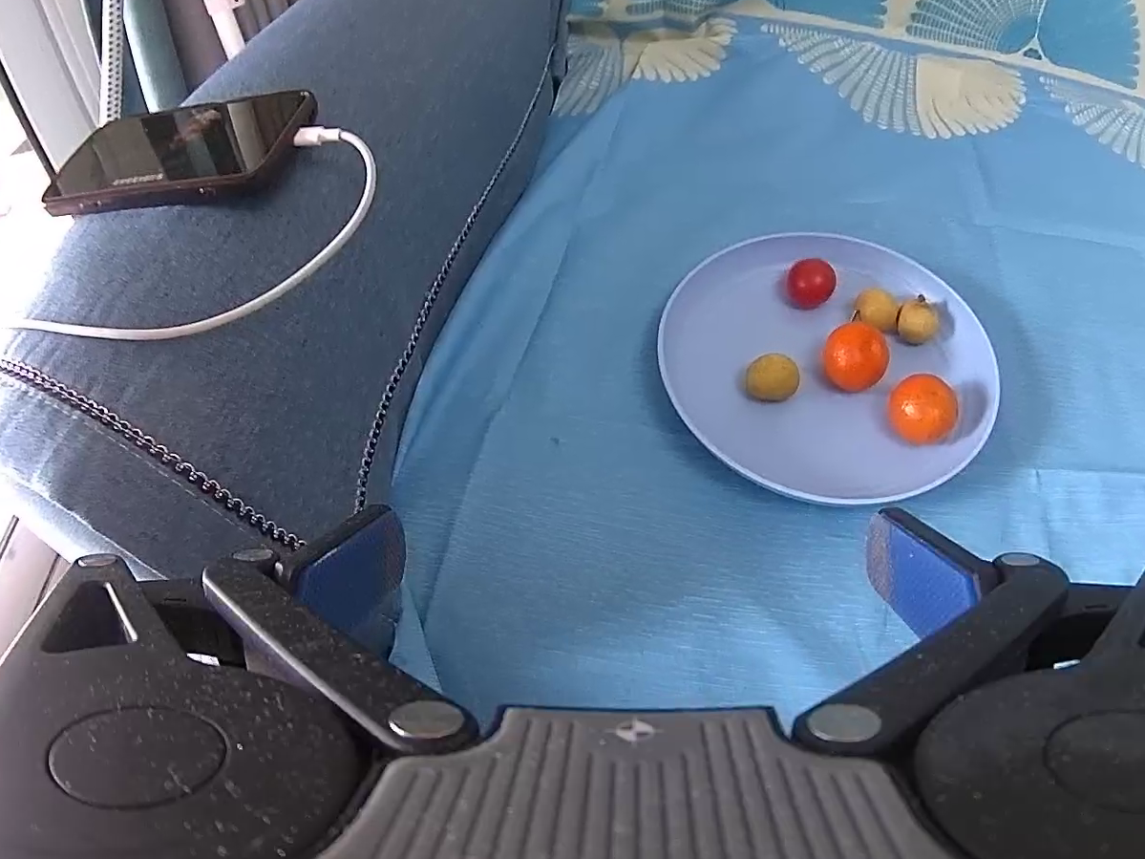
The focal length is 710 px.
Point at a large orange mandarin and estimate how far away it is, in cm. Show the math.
Location: (853, 355)
Edges: (829, 381), (879, 331)
Span in the image = √((879 - 829)² + (381 - 331)²) = 71 px
Real span ≈ 3.8 cm
Distance = focal length × real span / span in the image = 710 × 3.8 / 71 = 38.0 cm
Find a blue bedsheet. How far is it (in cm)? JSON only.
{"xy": [588, 559], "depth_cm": 32.8}
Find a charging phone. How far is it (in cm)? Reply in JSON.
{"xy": [195, 153], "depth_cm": 28.3}
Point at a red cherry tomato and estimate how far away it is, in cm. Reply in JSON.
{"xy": [811, 278], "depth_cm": 41.7}
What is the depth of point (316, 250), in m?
0.28
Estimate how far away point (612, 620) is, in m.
0.31
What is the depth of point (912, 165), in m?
0.52
